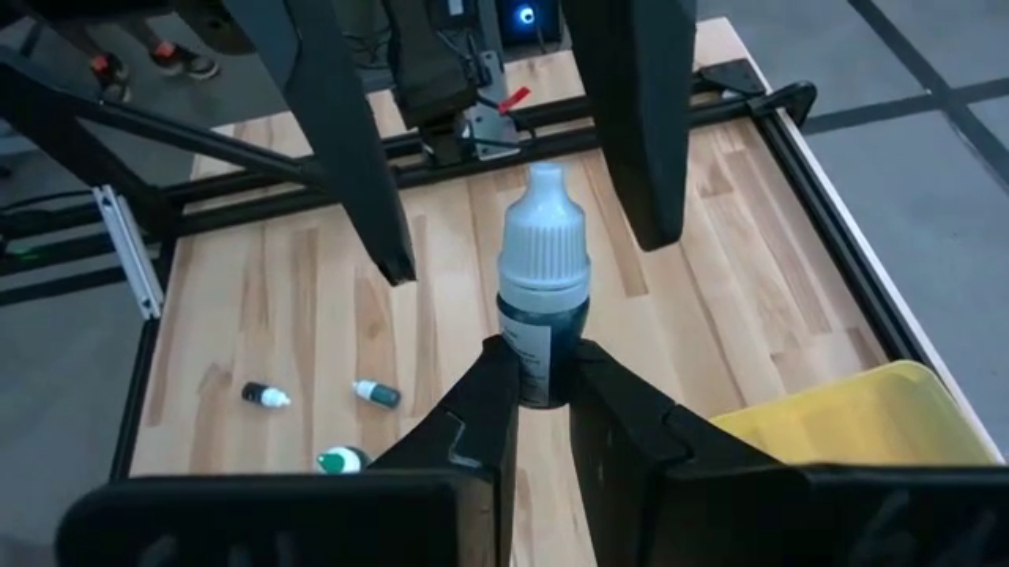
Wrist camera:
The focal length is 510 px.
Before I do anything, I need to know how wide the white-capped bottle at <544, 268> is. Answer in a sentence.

A grasp on the white-capped bottle at <544, 268> requires a jaw opening of about 1.6 cm.

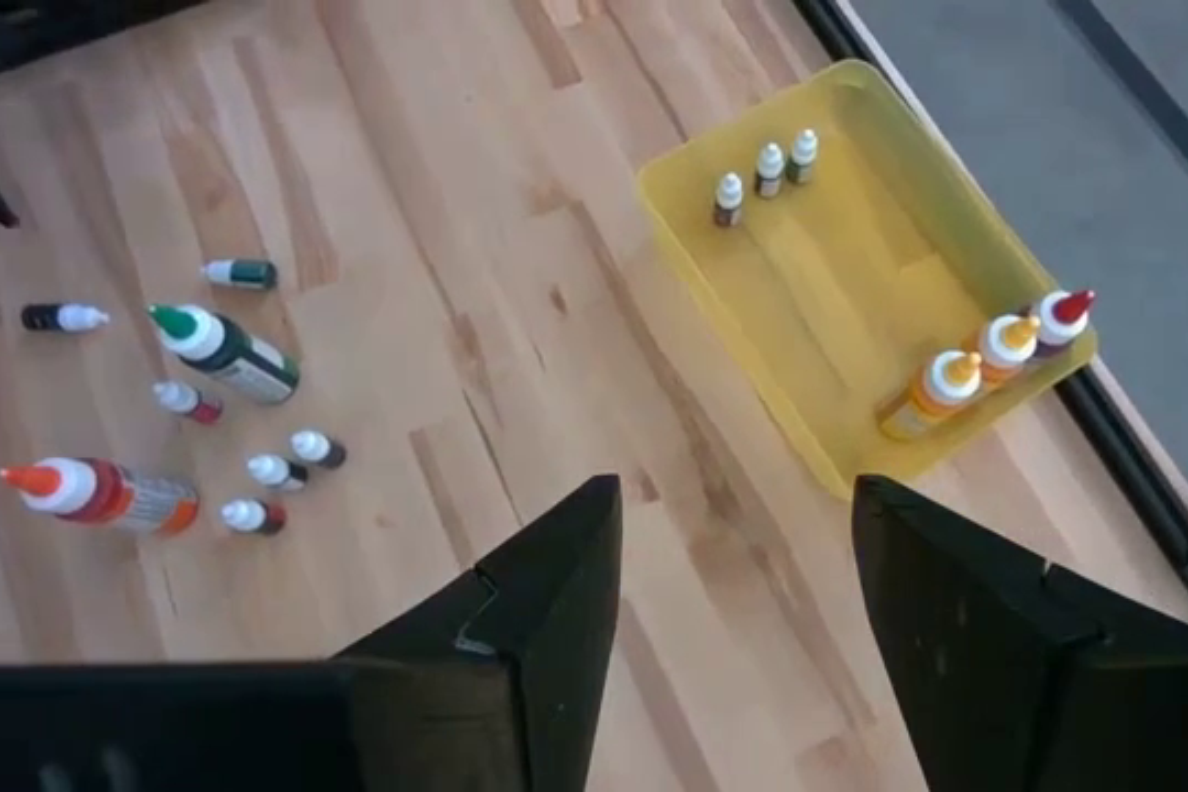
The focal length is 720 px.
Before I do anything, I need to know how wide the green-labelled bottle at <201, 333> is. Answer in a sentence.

A grasp on the green-labelled bottle at <201, 333> requires a jaw opening of about 3.1 cm.

